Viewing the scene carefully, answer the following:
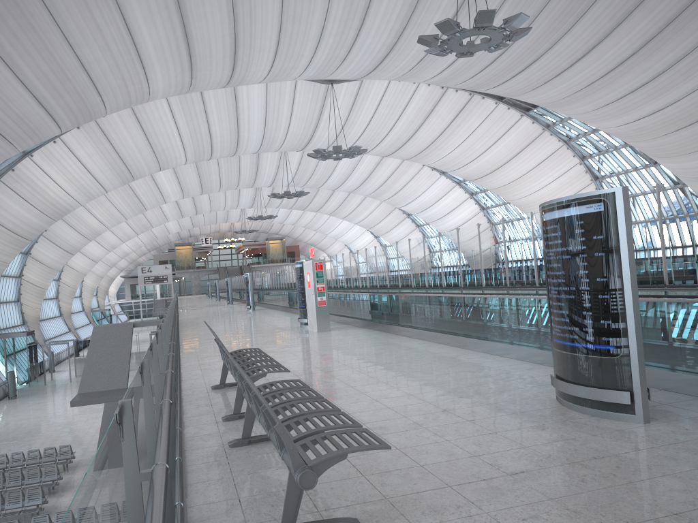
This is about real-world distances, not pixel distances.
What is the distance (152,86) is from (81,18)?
5.71 m

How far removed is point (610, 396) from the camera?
4.89 m

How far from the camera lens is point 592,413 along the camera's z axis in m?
5.10

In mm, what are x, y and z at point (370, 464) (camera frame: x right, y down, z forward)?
(152, 1445, 4292)

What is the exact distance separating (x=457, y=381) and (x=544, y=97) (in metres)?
31.7

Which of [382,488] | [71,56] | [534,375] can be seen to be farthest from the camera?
[71,56]

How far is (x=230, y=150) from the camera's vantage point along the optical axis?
4606 centimetres

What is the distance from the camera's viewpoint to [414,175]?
2529 inches

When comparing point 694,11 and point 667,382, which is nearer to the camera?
point 667,382

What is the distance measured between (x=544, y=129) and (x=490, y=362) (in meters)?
41.1

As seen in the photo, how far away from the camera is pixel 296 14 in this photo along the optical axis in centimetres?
2503

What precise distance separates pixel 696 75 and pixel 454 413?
1249 inches

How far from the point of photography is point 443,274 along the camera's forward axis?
14307 mm

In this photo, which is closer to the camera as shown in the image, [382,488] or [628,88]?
[382,488]

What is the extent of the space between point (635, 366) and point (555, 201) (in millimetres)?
1548

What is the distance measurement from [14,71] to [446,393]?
22.0m

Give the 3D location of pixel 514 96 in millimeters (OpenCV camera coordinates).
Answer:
(9969, -9928, 36307)

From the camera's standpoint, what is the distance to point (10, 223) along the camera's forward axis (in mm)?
39288

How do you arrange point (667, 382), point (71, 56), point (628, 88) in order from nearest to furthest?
point (667, 382)
point (71, 56)
point (628, 88)

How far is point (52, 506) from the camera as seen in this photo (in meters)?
18.5

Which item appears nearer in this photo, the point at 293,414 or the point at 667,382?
the point at 293,414

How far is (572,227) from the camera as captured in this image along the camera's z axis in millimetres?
5156

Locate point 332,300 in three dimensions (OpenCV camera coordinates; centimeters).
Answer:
(-49, 120, 1853)
